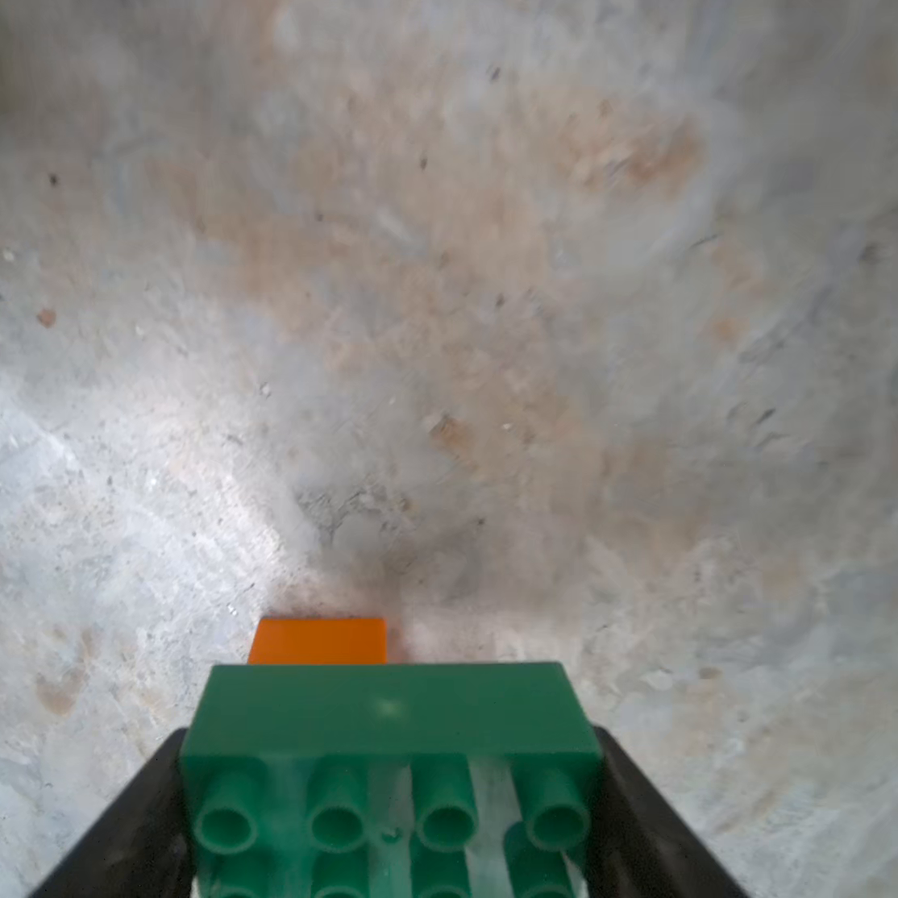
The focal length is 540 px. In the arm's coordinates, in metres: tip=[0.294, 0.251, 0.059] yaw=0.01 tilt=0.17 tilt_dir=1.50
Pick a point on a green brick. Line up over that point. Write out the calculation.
Green brick: pixel (377, 782)
Where the gripper would land: (383, 749)
Gap right in the picture ~ -0.001 m
Gap up in the picture ~ 0.011 m (measured in the arm's xy plane; from this camera angle, the point appears below the landing spot)
Picture right, in the arm's axes = (cos(yaw), sin(yaw)) = (cos(0.01), sin(0.01)) = (1.000, 0.010)
Picture up, in the arm's axes = (-sin(yaw), cos(yaw)) = (-0.010, 1.000)
Move = gap right * picture right + gap up * picture up = -0.001 * (1.000, 0.010) + 0.011 * (-0.010, 1.000) = (-0.001, 0.011) m
New position = tip + move = (0.294, 0.251) + (-0.001, 0.011) = (0.293, 0.262) m
Length of the move = sqrt((-0.001)**2 + 0.011**2) = 0.011 m
Already lined up (within 0.02 m)? 0.011 < 0.02, so yes
